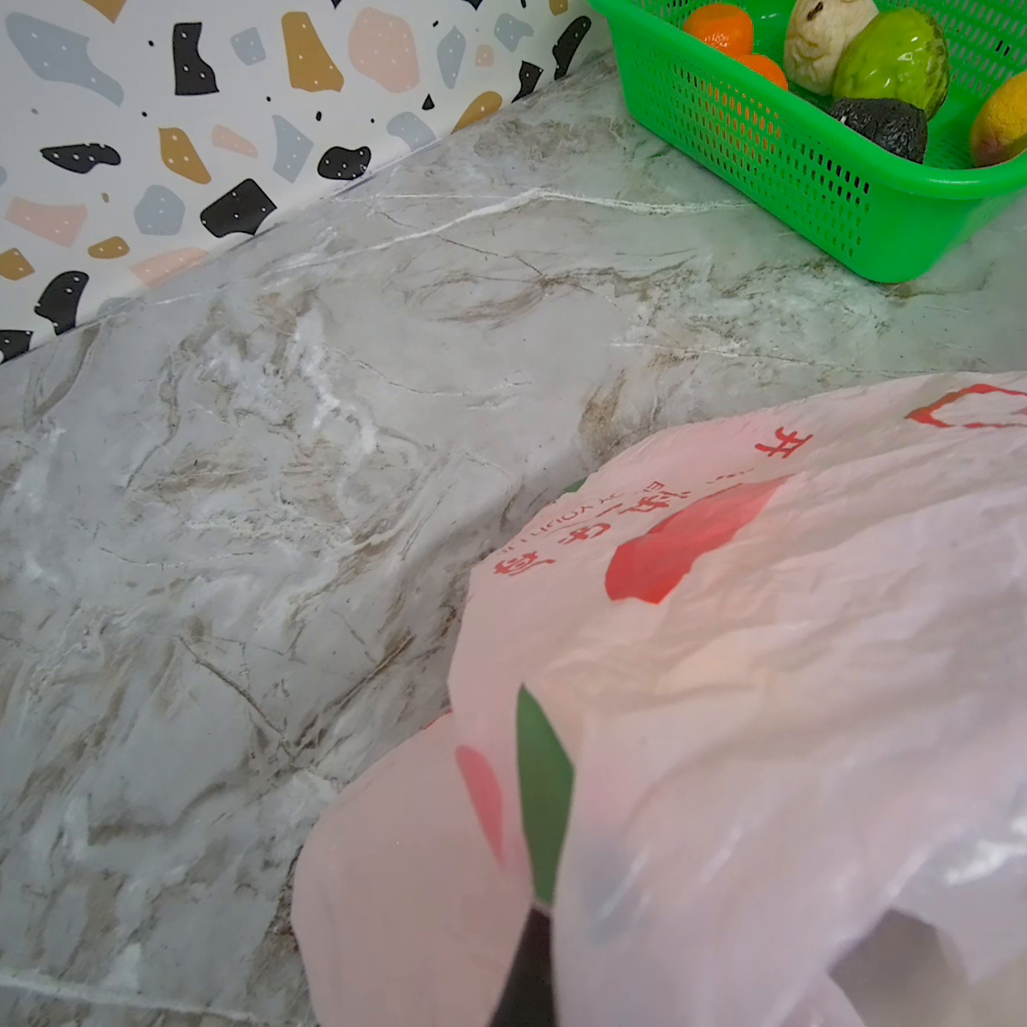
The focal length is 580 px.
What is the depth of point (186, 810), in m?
0.288
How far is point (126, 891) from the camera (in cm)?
27.5
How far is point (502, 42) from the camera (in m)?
0.525
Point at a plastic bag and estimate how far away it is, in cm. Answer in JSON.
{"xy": [922, 647], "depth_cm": 7.3}
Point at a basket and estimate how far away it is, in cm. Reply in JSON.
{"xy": [887, 211], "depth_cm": 34.8}
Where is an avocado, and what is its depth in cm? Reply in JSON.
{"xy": [893, 122], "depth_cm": 38.8}
